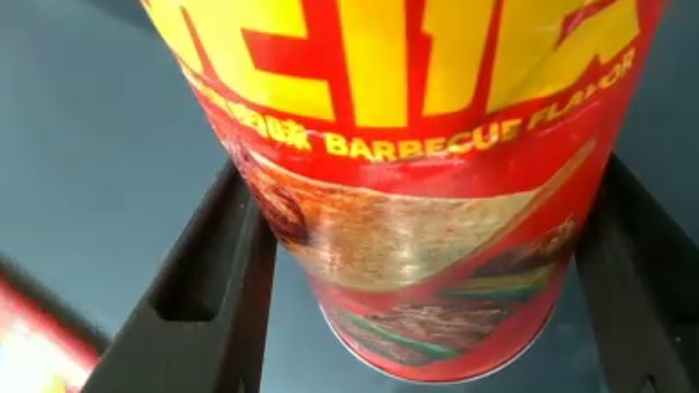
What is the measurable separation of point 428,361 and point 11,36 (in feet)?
1.006

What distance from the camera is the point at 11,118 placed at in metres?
0.303

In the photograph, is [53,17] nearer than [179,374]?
No

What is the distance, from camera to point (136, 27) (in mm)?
309

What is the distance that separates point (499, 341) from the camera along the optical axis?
12.1 centimetres

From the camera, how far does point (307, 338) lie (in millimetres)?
223

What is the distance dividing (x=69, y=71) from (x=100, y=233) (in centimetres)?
9.9

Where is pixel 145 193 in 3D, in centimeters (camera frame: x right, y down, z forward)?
(-9.0, -0.1, 26.7)

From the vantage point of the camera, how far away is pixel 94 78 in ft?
0.992

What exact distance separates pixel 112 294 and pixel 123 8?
0.511 ft

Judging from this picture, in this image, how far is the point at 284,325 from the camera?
0.226m

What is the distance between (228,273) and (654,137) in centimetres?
19.8

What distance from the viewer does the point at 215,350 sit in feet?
0.259

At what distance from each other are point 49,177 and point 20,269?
4.3 cm

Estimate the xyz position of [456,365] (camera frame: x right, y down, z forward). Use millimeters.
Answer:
(23, 36, 128)

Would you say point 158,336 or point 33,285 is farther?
point 33,285

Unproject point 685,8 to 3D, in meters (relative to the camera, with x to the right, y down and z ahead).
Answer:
(0.149, -0.083, 0.248)

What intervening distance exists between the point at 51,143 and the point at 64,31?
0.069 metres

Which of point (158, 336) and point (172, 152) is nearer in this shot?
point (158, 336)

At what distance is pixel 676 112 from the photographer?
0.757 feet

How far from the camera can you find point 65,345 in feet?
0.818
